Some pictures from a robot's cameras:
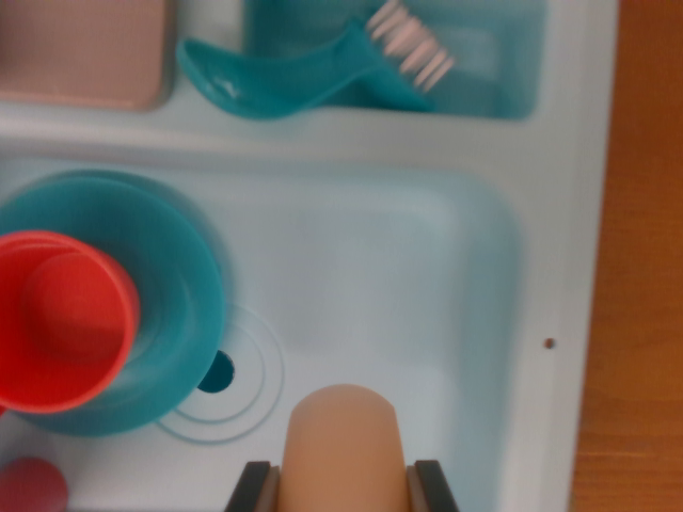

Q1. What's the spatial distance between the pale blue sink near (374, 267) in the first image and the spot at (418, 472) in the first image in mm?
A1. Estimated: 131 mm.

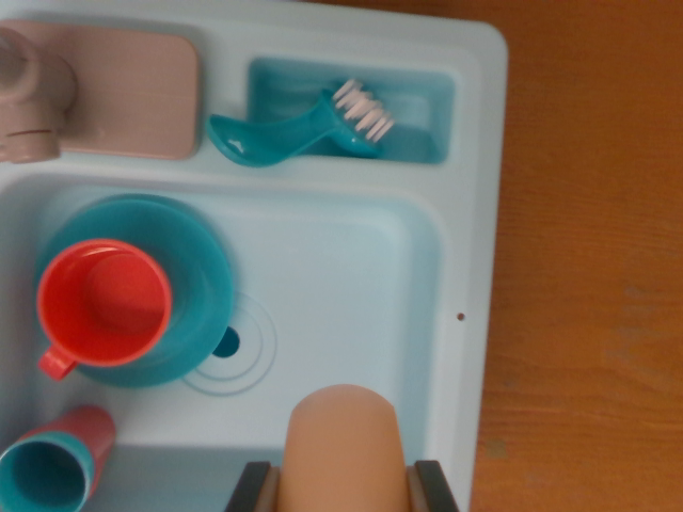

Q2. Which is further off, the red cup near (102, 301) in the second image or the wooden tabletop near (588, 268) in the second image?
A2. The wooden tabletop lies farther out.

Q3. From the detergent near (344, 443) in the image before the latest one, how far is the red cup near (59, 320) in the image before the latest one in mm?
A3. approx 155 mm

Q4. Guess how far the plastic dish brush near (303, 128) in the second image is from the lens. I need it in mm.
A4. About 291 mm from the camera.

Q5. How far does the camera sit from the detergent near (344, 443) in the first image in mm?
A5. Maybe 143 mm.

